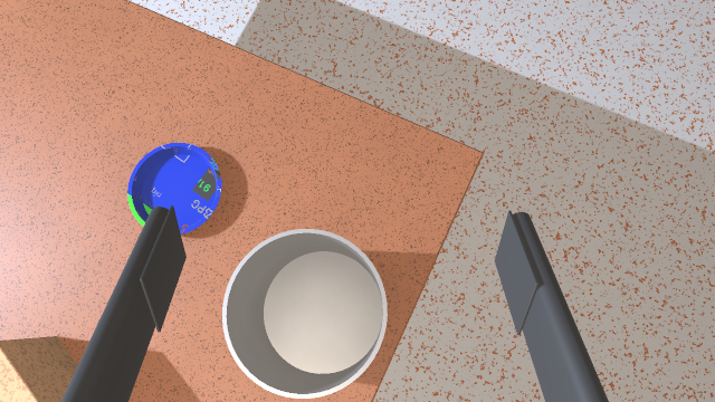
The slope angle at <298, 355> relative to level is 0 degrees.
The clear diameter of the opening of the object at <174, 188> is 9.5 centimeters.
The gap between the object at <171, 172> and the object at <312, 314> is 9.1 centimeters.
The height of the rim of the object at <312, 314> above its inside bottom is 13.0 centimeters.
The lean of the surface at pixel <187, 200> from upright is 90 degrees.
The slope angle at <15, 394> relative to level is 0 degrees.
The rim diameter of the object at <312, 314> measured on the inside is 12.5 centimeters.
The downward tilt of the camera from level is 77 degrees.
